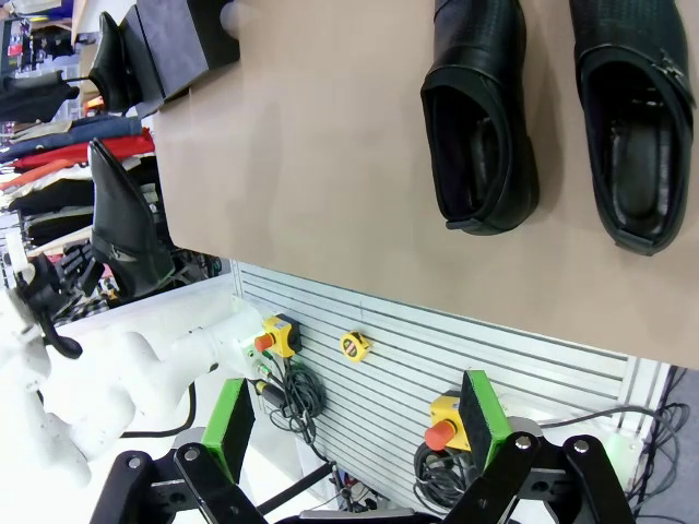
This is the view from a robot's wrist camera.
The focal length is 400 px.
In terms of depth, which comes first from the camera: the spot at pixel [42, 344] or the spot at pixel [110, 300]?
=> the spot at pixel [42, 344]
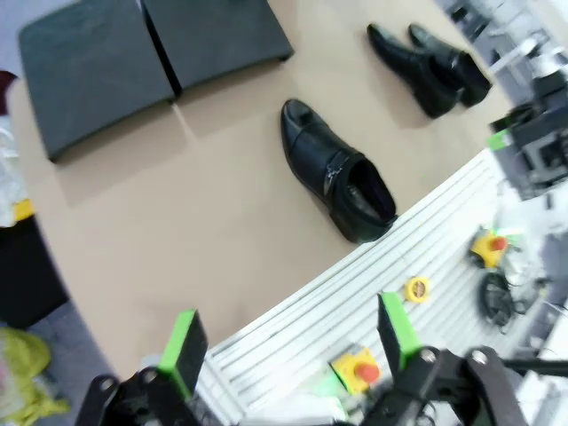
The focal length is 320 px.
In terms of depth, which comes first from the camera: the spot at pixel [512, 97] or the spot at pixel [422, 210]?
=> the spot at pixel [422, 210]
